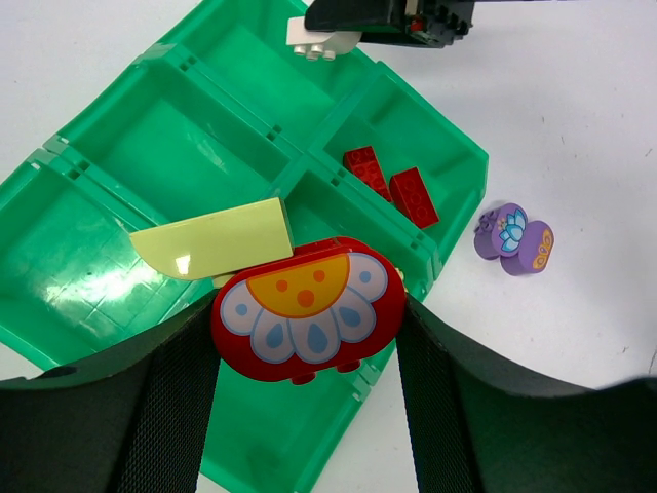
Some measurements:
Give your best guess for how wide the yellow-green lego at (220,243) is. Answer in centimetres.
Approximately 2.0 centimetres.
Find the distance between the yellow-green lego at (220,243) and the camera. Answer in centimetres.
Approximately 12.3 centimetres.
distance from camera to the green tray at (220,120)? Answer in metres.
Approximately 0.353 metres.
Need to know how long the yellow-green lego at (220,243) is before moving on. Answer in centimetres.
Approximately 4.5 centimetres.
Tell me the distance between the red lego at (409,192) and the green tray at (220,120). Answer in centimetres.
Approximately 20.1 centimetres.
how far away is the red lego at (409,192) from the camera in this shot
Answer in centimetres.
Approximately 42.4 centimetres.
